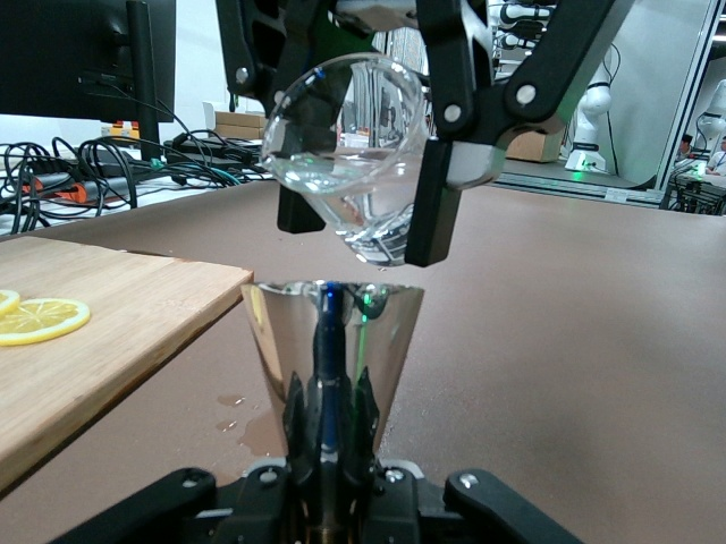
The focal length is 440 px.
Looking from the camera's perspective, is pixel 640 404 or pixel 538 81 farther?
pixel 640 404

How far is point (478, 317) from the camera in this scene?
1.259ft

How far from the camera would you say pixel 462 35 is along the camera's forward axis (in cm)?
14.6

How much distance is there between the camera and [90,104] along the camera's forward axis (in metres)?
0.86

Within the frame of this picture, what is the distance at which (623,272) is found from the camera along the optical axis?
567mm

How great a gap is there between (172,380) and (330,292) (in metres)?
0.20

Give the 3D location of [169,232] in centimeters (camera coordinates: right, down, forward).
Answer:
(-24.3, -5.4, 53.8)

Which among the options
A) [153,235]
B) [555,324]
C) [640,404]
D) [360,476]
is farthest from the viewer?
[153,235]

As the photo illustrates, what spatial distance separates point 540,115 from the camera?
143mm

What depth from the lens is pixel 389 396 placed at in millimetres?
106

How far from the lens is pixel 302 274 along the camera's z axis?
444 millimetres

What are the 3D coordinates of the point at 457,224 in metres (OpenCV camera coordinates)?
(0.155, -0.088, 0.751)

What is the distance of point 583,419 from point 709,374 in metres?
0.14

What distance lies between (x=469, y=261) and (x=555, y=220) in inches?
16.85

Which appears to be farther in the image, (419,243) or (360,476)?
(419,243)

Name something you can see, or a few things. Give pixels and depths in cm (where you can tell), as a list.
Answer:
- steel cup (331, 346): 9.4 cm
- tilted glass (346, 153)

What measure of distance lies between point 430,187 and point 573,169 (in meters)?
2.52

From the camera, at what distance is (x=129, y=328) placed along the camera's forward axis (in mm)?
274
